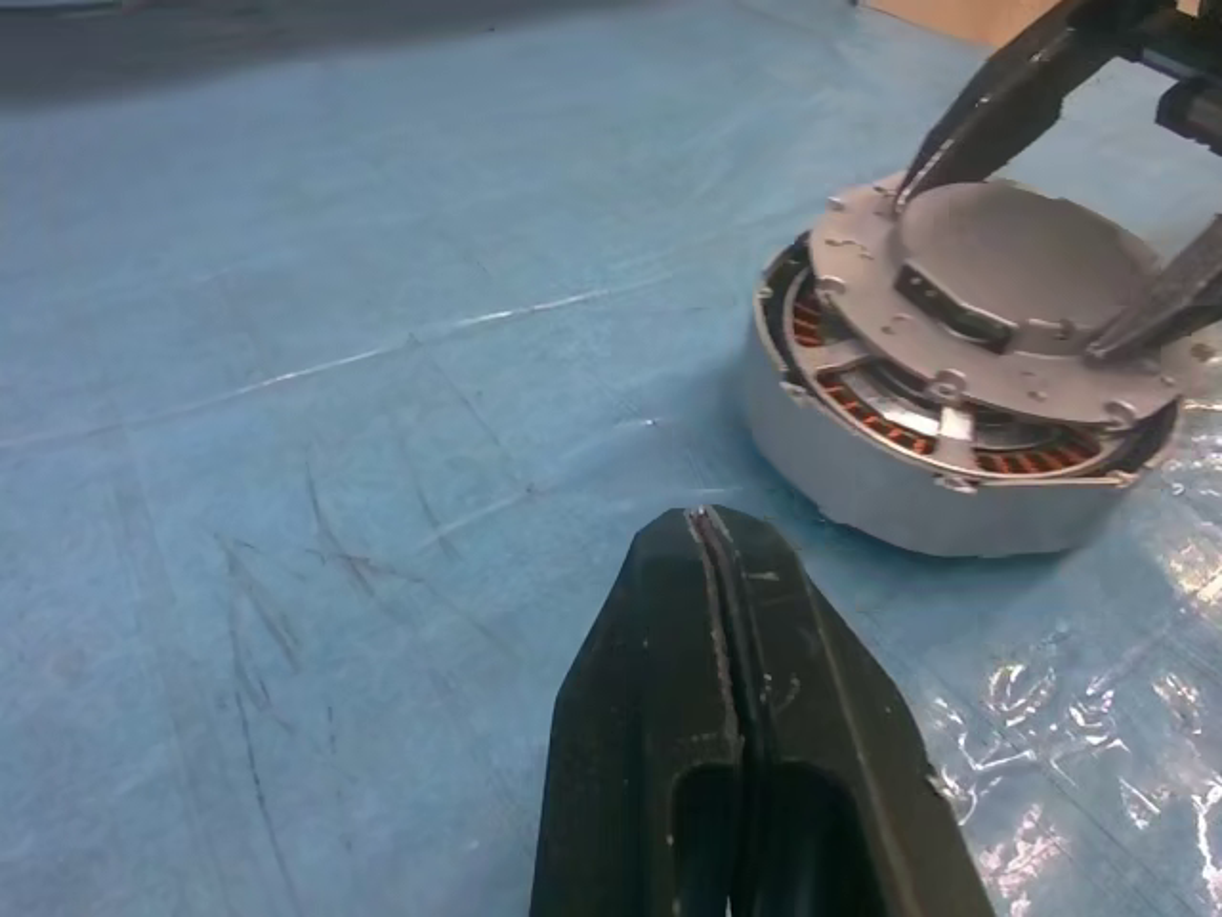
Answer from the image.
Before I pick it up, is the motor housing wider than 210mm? No.
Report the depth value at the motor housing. Around 154mm.
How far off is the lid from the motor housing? Around 54mm.
